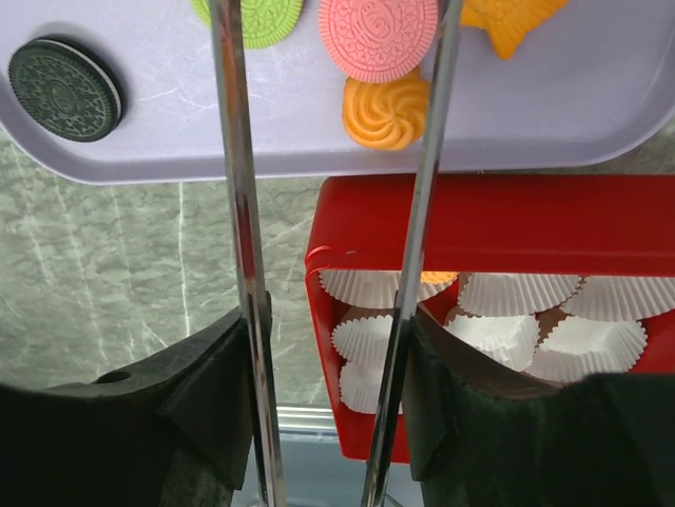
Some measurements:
[INFO] 3D distance between the orange swirl cookie at pixel [387, 111] and the pink cookie at pixel [379, 36] (cm): 3.1
[INFO] the surface at [277, 264] to the surface at [272, 144] straight line (cm): 9.4
[INFO] depth at the orange swirl cookie at pixel [387, 111] (cm): 17.6
